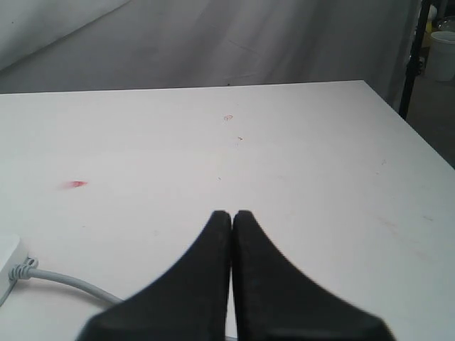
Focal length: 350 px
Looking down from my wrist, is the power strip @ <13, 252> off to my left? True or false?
true
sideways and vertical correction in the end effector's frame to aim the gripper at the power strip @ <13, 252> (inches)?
7.1in left, then 4.3in down
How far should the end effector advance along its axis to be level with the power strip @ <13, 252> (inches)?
about 6.1in
